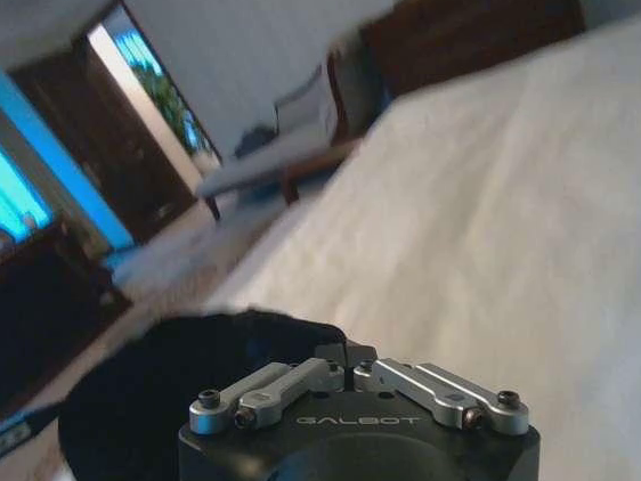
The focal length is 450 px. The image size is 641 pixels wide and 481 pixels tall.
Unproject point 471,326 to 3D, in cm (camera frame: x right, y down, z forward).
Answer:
(16.2, 9.3, 47.5)

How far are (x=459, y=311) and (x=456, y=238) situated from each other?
0.511 feet

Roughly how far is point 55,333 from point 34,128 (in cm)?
222.9

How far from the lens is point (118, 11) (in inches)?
158.93

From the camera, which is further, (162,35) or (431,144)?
(162,35)

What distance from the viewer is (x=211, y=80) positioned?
404.2 cm

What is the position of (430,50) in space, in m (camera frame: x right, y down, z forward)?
(0.659, -1.136, 2.693)

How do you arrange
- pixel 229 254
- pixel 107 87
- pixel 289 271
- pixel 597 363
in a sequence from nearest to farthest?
pixel 597 363 < pixel 289 271 < pixel 229 254 < pixel 107 87

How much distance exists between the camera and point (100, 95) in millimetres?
4536

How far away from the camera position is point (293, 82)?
3715mm

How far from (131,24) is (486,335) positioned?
4.551 metres

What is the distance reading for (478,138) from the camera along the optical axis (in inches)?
35.31

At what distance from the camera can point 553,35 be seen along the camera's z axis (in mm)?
2381

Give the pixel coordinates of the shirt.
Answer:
[179,396]

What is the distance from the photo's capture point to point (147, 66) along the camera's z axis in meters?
4.417

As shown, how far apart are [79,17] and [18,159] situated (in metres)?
1.450

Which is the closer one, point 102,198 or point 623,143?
point 623,143

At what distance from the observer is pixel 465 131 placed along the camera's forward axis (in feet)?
3.140
